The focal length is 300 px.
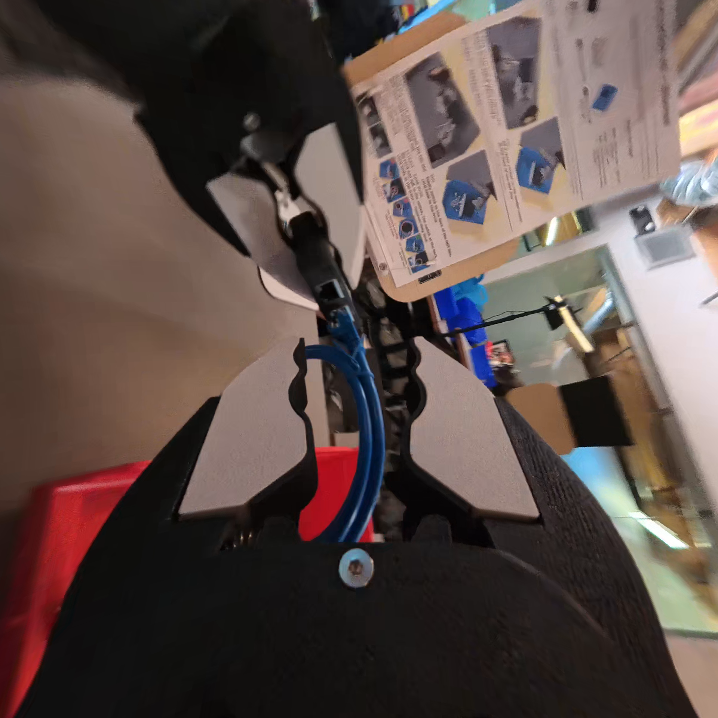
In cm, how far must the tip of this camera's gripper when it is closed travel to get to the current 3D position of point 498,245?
45.0

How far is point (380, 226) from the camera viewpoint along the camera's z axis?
1.567 ft

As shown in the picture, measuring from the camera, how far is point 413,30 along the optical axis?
0.397m

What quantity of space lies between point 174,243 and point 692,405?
164.60 inches

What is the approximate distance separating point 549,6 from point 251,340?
0.590 m

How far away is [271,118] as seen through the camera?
0.133 metres

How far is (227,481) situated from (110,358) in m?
0.263

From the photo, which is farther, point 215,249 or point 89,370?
point 215,249

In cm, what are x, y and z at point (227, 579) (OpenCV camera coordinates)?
(-2.1, 3.6, 4.9)

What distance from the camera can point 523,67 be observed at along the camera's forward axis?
418 mm

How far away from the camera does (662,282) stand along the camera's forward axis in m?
3.045

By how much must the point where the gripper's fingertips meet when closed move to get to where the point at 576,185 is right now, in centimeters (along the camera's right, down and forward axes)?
(33.9, -26.3, 32.5)

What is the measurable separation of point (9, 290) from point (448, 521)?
313 millimetres

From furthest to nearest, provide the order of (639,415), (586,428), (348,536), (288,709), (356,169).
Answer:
(639,415) > (586,428) > (356,169) > (348,536) > (288,709)

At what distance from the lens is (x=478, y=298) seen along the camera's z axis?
7.147ft

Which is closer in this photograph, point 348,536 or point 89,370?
point 348,536

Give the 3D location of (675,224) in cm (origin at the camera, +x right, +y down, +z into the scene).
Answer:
(319.5, -135.2, 303.7)

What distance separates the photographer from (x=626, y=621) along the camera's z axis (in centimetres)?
4.7

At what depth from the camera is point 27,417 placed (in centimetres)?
20.3

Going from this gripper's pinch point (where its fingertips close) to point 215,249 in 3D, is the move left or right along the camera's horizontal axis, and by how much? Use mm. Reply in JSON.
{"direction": "left", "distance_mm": 188}

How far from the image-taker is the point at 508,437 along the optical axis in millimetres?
79

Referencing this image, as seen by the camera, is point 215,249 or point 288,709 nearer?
point 288,709

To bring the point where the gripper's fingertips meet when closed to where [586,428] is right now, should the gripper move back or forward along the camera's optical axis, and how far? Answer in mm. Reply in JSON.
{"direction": "forward", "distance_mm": 1183}

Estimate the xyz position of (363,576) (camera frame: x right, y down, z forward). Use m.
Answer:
(0.001, 0.037, 0.051)

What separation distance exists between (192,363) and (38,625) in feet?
0.707

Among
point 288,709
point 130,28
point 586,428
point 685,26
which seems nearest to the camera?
point 288,709

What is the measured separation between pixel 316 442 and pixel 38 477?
32.7cm
